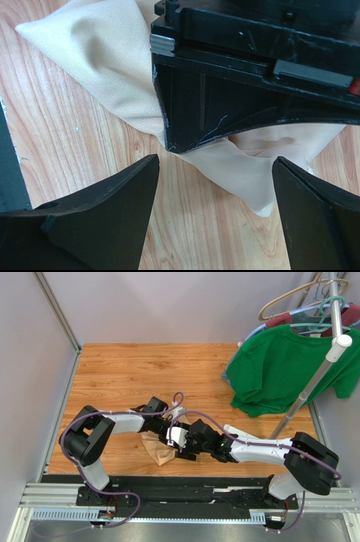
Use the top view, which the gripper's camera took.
**right shift needed to reach the napkin @ [102, 62]? Answer yes or no.**
No

**How far does the napkin @ [102, 62] lie from the point of view of this shot?**
The depth is 162 millimetres.

